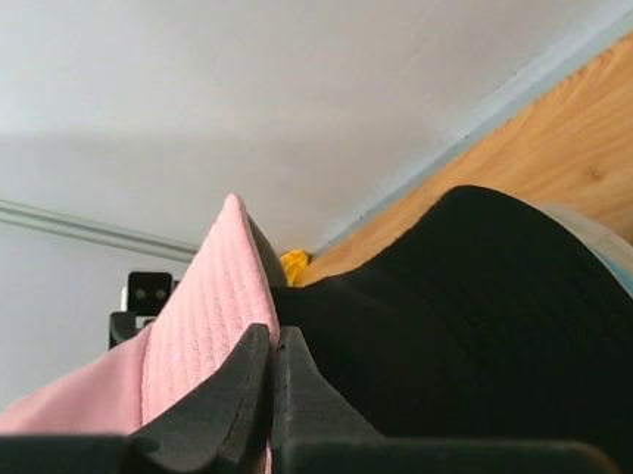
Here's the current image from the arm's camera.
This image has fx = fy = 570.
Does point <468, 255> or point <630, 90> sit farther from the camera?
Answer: point <630, 90>
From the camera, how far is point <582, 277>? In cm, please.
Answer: 20.8 cm.
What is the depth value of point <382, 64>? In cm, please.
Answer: That's 49.1 cm.
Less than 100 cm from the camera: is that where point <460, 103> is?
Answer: yes
